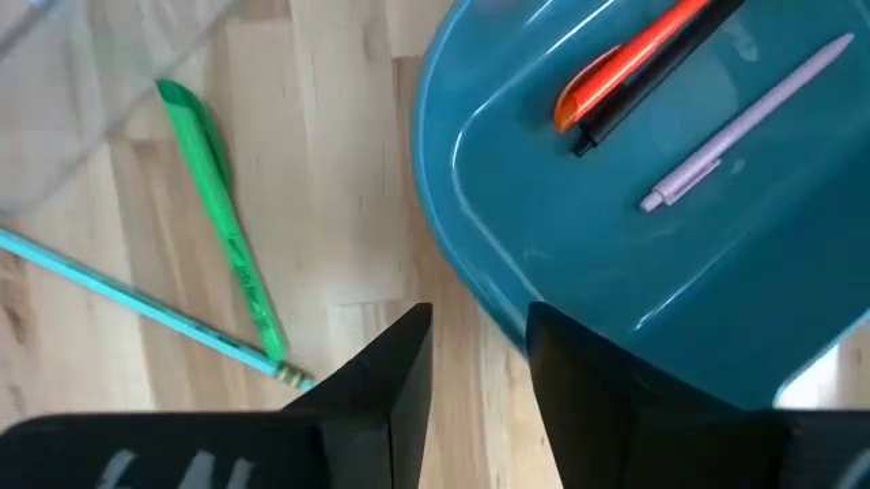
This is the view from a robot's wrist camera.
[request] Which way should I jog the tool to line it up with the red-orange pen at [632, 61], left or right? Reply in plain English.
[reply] Going by the photo, right.
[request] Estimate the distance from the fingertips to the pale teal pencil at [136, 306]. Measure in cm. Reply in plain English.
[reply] approx 18.5 cm
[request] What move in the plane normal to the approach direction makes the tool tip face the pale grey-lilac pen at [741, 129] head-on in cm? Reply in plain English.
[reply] Needs 14.9 cm to the right and 3.2 cm up to point at the pale grey-lilac pen at [741, 129].
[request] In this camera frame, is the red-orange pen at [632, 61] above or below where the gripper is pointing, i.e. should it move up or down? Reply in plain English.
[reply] Move the hand up.
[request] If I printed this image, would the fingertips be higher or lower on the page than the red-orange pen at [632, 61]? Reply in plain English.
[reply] In the image, the fingertips appear lower than the red-orange pen at [632, 61].
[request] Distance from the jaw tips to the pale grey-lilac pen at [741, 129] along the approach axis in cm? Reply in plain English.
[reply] 14.6 cm along the approach axis.
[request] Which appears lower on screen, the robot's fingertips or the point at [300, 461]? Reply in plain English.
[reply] The point at [300, 461] is lower in the photo.
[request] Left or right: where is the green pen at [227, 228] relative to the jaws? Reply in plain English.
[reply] My answer: left.
